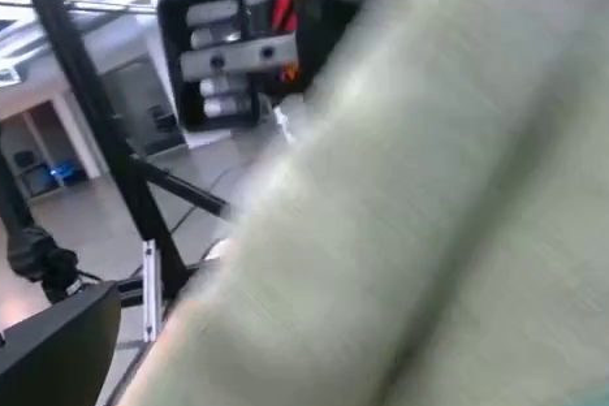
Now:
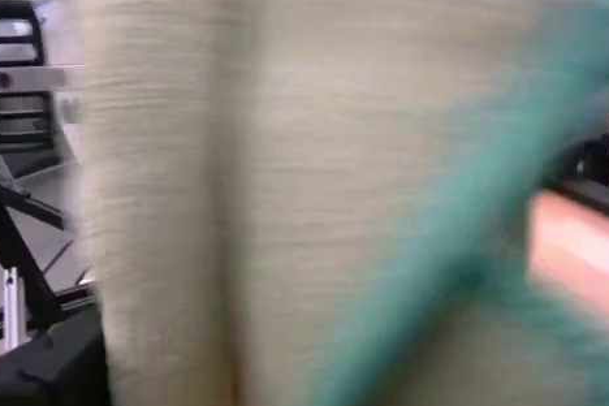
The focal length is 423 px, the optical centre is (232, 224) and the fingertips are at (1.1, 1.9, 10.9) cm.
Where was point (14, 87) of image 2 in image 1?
[226, 65]
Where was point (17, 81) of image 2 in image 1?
[229, 59]
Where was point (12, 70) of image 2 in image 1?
[225, 49]
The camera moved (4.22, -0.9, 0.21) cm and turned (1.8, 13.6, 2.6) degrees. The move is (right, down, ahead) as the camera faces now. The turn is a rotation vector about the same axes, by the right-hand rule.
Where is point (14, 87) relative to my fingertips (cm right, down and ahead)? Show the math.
Same point in image 1: (226, 65)
Lens distortion: small
With the camera's turn undone = (226, 65) rotated by (-1.8, -13.6, -2.6) degrees = (117, 78)
Shift in x = 117 - 14 = 103 px
Pixels from centre = 117 - 232 = -115 px
Depth = (focal length * move right - pixels from centre * move ahead) / shift = (423 * 4.22 - (-115) * 0.21) / 103 = (1785.06 - (-24.15)) / 103 = 1809.21 / 103 = 17.6 cm
Right of the camera = (x - centre x) * depth / focal length = (14 - 232) * 17.6 / 423 = -9.1 cm
Down from the camera = (y - centre y) * depth / focal length = (87 - 224) * 17.6 / 423 = -5.7 cm
From the fingertips = (right, down, depth) - fingertips = (-9.1, -5.7, 17.6) - (1.1, 1.9, 10.9) = (-10.2, -7.6, 6.7) cm
Is that point where the fingertips would close? no
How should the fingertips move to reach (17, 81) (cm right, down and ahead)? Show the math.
Same point in image 1: (229, 59)
Lens distortion: small
With the camera's turn undone = (229, 59) rotated by (-1.8, -13.6, -2.6) degrees = (120, 72)
Shift in x = 120 - 17 = 103 px
Pixels from centre = 120 - 232 = -112 px
Depth = (focal length * move right - pixels from centre * move ahead) / shift = (423 * 4.22 - (-112) * 0.21) / 103 = (1785.06 - (-23.52)) / 103 = 1808.58 / 103 = 17.6 cm
Right of the camera = (x - centre x) * depth / focal length = (17 - 232) * 17.6 / 423 = -8.9 cm
Down from the camera = (y - centre y) * depth / focal length = (81 - 224) * 17.6 / 423 = -5.9 cm
From the fingertips = (right, down, depth) - fingertips = (-8.9, -5.9, 17.6) - (1.1, 1.9, 10.9) = (-10.0, -7.8, 6.7) cm
Is that point where the fingertips would close? no
